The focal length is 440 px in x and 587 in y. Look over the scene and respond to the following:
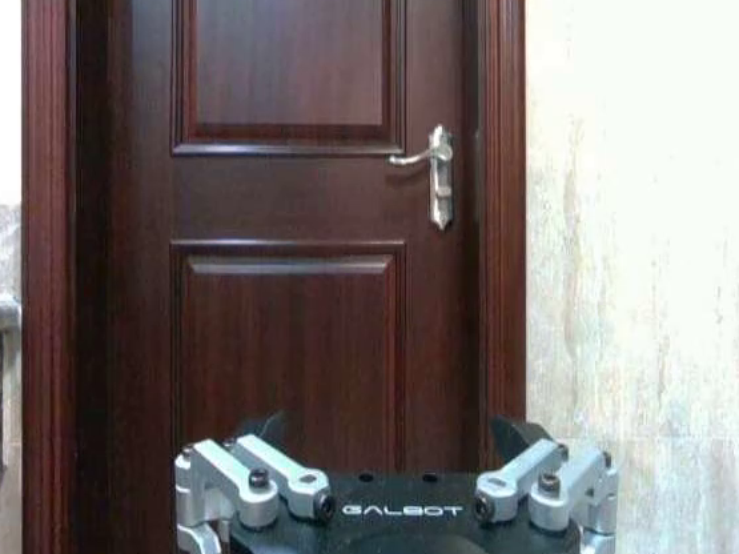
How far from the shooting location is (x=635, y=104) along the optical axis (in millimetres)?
738

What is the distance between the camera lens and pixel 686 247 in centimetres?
73.6

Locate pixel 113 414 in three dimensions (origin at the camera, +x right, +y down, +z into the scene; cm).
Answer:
(-46.2, 18.7, 77.2)

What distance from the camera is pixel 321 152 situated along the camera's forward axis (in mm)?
808

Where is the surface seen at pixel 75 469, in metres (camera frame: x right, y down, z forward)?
(-0.470, 0.231, 0.680)

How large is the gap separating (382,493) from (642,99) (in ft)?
2.693

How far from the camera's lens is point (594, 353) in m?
0.723

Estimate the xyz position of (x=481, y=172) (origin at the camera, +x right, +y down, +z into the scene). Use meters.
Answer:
(0.194, -0.135, 0.733)

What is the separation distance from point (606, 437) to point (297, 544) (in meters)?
0.753

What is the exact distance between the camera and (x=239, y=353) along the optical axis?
794 mm

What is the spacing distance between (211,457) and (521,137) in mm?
675

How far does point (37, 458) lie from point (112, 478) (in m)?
0.137

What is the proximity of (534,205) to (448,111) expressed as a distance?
0.218 metres

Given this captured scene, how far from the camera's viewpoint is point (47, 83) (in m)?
0.676

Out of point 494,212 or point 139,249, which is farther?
point 139,249

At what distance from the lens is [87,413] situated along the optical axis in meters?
0.714

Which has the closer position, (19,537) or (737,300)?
(19,537)

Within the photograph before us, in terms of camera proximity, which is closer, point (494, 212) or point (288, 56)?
point (494, 212)

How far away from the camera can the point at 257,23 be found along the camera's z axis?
0.807 metres

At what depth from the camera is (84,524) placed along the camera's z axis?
70.7cm

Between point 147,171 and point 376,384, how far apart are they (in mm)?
518
